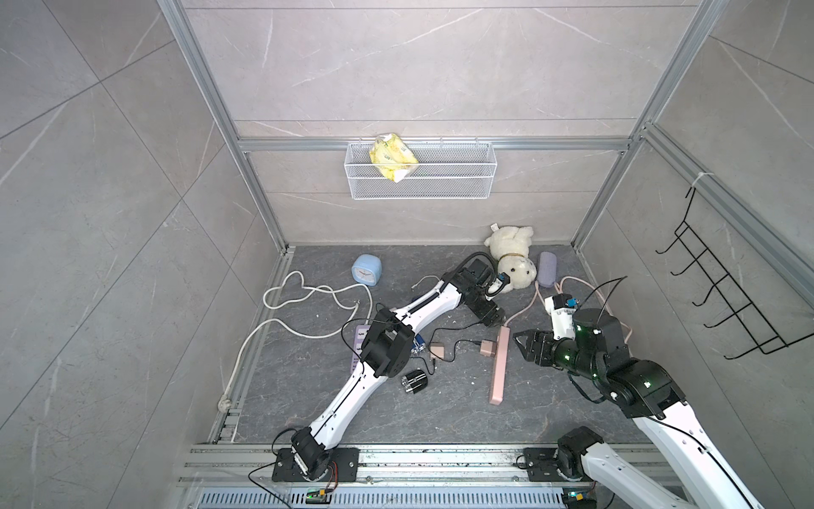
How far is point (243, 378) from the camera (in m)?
0.918
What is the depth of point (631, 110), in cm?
87.4
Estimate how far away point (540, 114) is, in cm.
88.8
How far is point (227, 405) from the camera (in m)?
0.876
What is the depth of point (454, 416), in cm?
82.9
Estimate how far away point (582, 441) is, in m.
0.660
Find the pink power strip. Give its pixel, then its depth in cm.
(503, 362), 88.5 cm
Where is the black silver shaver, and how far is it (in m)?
(416, 381), 0.855 m
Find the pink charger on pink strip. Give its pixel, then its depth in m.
(486, 350), 0.926 m
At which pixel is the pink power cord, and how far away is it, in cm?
(572, 277), 110.5 cm
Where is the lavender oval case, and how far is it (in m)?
(547, 259), 1.150 m
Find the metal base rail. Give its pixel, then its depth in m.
(210, 478), 0.738 m
